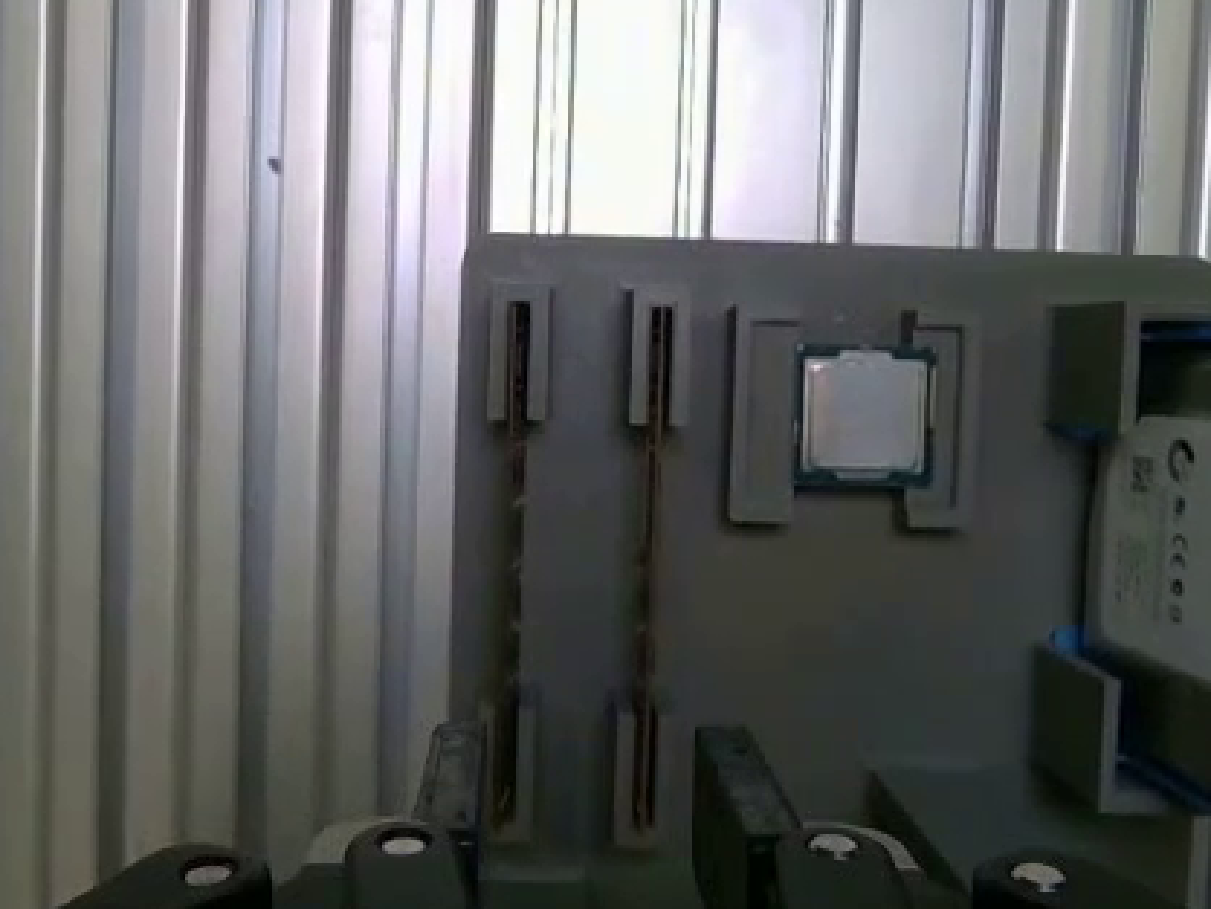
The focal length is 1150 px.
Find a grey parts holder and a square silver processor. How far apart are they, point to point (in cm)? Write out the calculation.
Grey parts holder: at (853, 623), depth ≈ 31.2 cm
Square silver processor: at (861, 395), depth ≈ 29.7 cm
Difference in the image plane ≈ 6.2 cm
Depth difference = 31.2 - 29.7 = 1.5 cm
Total distance = sqrt(difference in the image plane^2 + depth difference^2) = sqrt(6.2^2 + 1.5^2) = 6.4 cm
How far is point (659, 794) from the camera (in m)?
0.297
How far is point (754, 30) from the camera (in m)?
0.313
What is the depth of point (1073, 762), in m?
0.289
